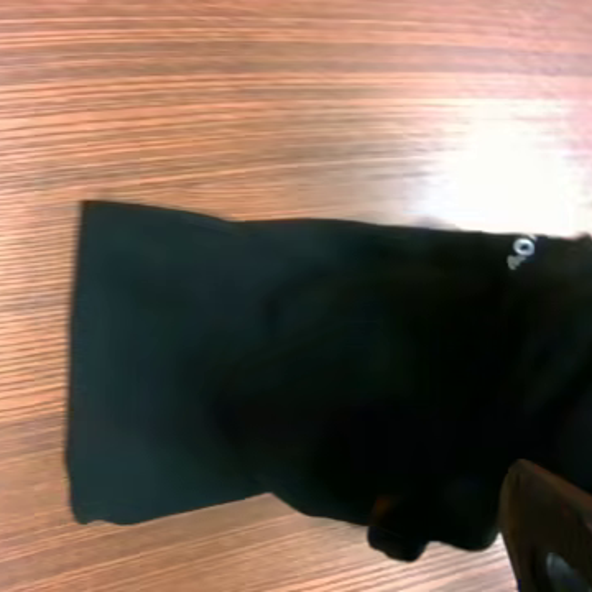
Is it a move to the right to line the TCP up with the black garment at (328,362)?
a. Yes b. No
a. Yes
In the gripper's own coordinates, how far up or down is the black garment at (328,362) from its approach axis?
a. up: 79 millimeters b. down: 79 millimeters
b. down: 79 millimeters
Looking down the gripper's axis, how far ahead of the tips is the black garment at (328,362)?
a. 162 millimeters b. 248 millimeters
a. 162 millimeters
